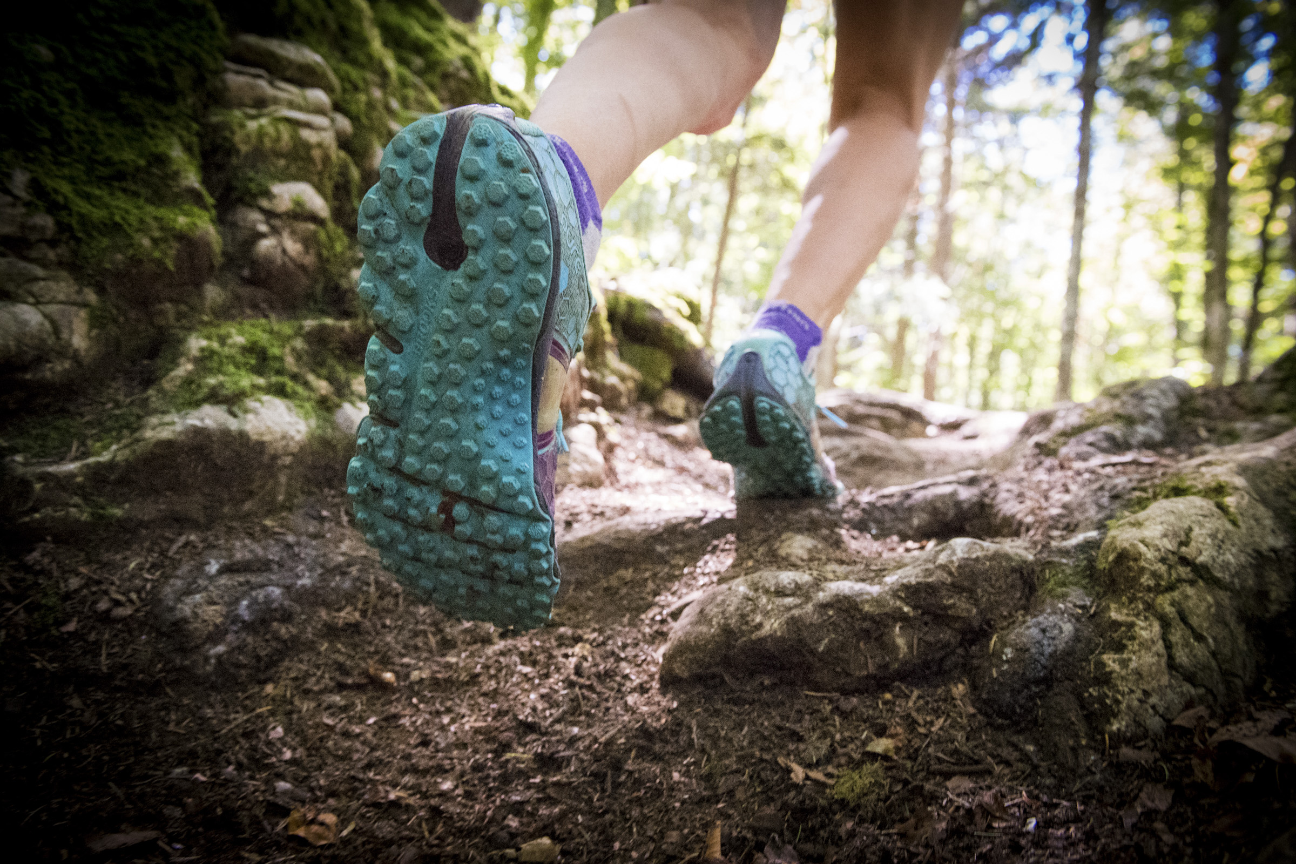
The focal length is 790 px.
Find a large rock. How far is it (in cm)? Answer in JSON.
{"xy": [853, 618], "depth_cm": 50.0}
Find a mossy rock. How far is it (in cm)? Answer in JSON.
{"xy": [266, 365], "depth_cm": 67.4}
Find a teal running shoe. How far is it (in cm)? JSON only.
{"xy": [467, 362], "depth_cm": 42.6}
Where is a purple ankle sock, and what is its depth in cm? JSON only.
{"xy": [582, 198], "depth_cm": 44.8}
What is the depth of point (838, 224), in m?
0.686
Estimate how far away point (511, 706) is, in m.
0.506
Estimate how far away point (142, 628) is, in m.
0.511
